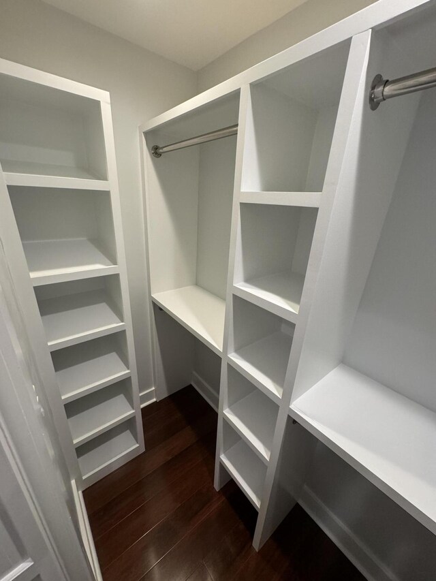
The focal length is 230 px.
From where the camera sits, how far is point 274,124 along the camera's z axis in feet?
2.60

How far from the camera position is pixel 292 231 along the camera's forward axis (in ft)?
3.46

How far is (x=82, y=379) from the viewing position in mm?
1279

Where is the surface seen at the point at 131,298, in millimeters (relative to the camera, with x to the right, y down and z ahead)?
(-598, 57, 1611)

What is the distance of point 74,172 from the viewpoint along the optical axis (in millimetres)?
1127

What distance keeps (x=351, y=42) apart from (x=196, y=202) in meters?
1.22

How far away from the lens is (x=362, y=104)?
518mm

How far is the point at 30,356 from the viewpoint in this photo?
2.79 ft

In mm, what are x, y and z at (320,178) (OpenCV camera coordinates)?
(405, -441, 917)

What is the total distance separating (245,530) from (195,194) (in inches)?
78.8

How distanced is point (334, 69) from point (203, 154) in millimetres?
1004

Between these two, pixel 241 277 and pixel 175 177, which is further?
pixel 175 177

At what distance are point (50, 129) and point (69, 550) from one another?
5.17ft

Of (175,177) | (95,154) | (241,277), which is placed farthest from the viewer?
(175,177)

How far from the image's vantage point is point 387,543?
1.02m

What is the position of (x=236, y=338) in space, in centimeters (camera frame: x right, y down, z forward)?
(8, 21, 103)

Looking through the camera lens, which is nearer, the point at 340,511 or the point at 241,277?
the point at 241,277

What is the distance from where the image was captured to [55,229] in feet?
3.98

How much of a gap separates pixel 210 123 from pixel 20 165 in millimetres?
899

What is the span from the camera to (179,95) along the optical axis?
1.38 m

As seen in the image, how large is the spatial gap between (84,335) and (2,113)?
3.30ft

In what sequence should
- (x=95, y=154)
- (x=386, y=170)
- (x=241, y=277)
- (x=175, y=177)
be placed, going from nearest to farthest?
(x=386, y=170) → (x=241, y=277) → (x=95, y=154) → (x=175, y=177)
